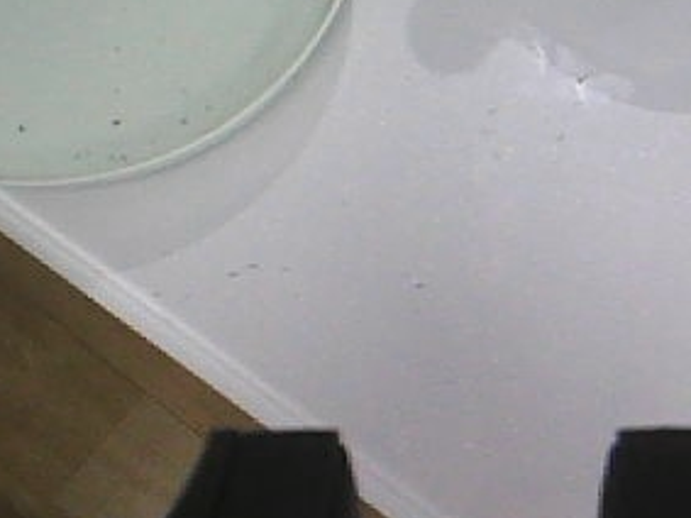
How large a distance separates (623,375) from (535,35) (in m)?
0.116

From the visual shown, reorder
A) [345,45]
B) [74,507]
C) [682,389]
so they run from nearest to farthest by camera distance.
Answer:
[682,389] < [345,45] < [74,507]

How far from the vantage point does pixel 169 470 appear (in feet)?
3.903

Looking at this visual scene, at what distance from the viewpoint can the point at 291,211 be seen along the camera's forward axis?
37.3 cm

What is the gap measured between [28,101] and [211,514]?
314 millimetres

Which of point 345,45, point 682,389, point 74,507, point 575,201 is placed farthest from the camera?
point 74,507

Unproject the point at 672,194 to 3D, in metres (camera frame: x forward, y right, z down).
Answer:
(0.366, 0.102, -0.020)

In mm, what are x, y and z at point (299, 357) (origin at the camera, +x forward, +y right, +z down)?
(358, -13, 29)

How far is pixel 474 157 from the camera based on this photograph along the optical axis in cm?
37.5

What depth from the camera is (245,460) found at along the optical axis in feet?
0.345

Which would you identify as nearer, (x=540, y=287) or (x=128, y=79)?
(x=540, y=287)

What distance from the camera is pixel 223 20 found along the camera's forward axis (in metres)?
0.395

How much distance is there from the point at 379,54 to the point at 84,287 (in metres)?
0.118

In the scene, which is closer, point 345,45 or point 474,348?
point 474,348

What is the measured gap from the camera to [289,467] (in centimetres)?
10.3

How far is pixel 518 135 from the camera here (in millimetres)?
377

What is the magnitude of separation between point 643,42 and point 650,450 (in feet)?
0.992

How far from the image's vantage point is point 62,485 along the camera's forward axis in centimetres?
119.7

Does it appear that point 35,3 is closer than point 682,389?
No

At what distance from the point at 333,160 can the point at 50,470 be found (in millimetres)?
901

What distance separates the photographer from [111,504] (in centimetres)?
118.5

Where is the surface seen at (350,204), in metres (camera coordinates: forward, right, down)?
(0.373, 0.002, -0.017)

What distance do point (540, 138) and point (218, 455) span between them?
285mm
